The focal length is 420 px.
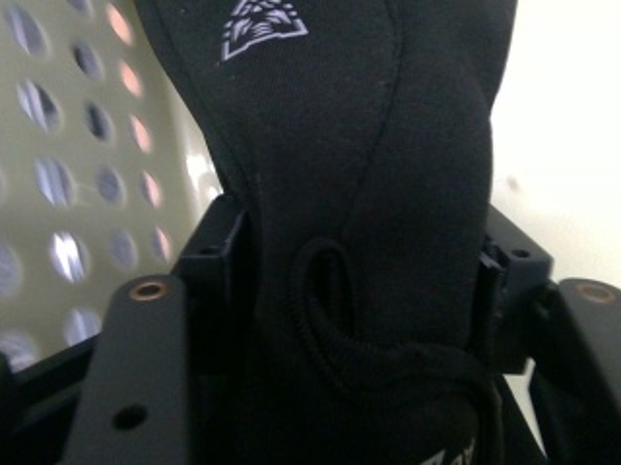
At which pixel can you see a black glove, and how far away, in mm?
(346,146), 73 mm

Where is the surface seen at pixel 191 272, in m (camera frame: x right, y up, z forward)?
(-0.022, -0.007, 0.078)

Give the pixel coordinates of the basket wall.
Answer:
[16,175]

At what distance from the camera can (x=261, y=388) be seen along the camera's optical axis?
7.8cm

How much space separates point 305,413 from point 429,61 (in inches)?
2.63

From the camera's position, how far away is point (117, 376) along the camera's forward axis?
0.056 m

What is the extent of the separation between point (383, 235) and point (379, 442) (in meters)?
0.037

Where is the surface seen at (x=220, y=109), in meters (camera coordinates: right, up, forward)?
(-0.017, 0.024, 0.081)

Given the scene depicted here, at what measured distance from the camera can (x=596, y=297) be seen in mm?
69

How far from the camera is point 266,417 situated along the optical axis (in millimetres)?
78

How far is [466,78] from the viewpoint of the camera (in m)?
0.075

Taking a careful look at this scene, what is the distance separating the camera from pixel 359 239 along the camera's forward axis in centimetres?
7.6

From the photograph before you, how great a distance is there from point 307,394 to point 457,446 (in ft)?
0.092

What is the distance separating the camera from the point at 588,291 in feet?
0.230

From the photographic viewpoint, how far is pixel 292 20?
0.076 m
